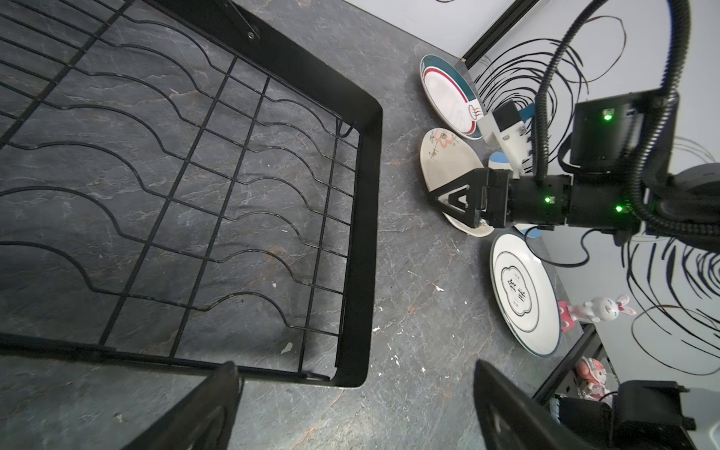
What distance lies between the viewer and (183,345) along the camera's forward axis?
186 mm

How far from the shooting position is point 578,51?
56.3 cm

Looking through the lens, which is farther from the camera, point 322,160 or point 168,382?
point 322,160

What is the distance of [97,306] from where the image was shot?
169 millimetres

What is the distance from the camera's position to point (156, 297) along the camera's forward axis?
0.186m

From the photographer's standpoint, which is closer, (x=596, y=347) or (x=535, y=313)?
(x=535, y=313)

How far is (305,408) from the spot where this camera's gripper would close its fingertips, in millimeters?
161

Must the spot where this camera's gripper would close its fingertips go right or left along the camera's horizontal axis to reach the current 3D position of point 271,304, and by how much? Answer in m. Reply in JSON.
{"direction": "left", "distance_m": 0.077}

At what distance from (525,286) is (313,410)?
1.450 ft

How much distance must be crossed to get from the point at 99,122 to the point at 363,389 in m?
0.313

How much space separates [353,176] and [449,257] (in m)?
0.190

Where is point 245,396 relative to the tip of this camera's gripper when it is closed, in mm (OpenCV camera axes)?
(-87, 73, 103)

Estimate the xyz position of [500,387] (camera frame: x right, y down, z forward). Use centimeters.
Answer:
(4.4, 4.6, 7.7)

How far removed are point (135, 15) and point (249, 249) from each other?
23.7 centimetres

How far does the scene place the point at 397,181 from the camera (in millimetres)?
383

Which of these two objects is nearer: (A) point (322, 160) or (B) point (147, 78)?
(B) point (147, 78)

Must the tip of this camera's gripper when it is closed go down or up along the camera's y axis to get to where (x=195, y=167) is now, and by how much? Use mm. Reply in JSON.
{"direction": "up", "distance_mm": 102}

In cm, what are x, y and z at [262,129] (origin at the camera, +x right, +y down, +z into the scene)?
(-10.5, -10.2, 27.9)

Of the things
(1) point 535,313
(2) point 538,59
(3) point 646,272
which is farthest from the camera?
(2) point 538,59

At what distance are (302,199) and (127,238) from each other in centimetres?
14.7

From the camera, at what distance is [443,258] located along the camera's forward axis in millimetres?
380

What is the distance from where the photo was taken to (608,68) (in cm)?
52.8

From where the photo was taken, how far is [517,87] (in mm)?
665

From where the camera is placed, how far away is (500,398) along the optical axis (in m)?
0.076

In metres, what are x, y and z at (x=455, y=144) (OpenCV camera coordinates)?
(0.189, -0.152, 0.487)

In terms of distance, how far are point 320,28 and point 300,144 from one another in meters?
0.235

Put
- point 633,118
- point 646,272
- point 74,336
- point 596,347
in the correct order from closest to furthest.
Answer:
point 74,336
point 633,118
point 646,272
point 596,347
